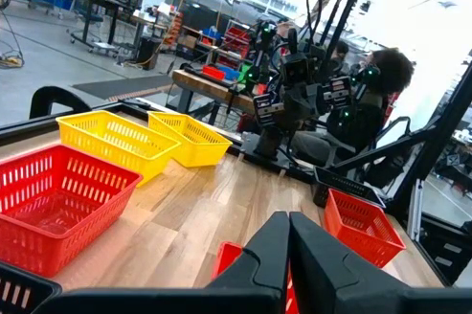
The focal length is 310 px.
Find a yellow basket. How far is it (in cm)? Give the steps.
Location: (201, 151)
Opposite edges: (149, 116), (218, 161)
Apparent size = sqrt((218 - 149)^2 + (161 - 116)^2) = 82 px
True size: about 16.4 cm
Distance = focal length * true size / apparent size = 310 * 16.4 / 82 = 62.0 cm
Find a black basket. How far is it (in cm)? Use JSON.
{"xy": [1, 293], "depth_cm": 21.4}
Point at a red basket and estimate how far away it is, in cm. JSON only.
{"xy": [39, 202], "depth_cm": 35.9}
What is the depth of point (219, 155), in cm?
65.3
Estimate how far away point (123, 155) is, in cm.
44.7
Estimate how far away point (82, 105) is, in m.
0.60
